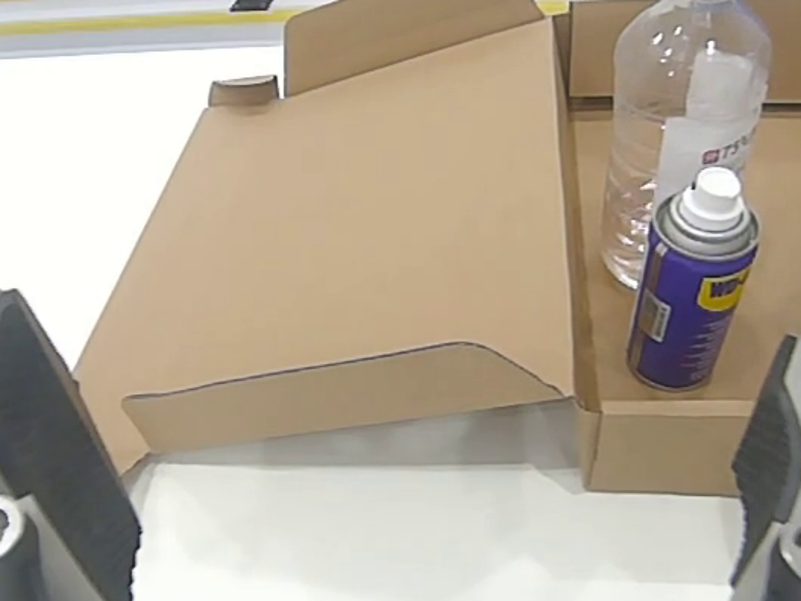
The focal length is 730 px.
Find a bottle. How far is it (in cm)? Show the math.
Pixel: (689, 67)
Edge pixels: (614, 96), (761, 107)
Size in the image = sqrt((761 - 614)**2 + (107 - 96)**2) = 147 px
Actual size ~ 6.2 cm
Depth = focal length * actual size / size in the image = 730 * 6.2 / 147 = 30.8 cm
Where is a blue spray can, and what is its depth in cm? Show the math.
Pixel: (703, 239)
Edge pixels: (642, 267), (744, 287)
Size in the image = sqrt((744 - 642)**2 + (287 - 267)**2) = 104 px
Actual size ~ 4.2 cm
Depth = focal length * actual size / size in the image = 730 * 4.2 / 104 = 29.5 cm
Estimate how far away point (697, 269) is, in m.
0.29
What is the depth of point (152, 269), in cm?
44.7
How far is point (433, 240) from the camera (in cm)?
37.6
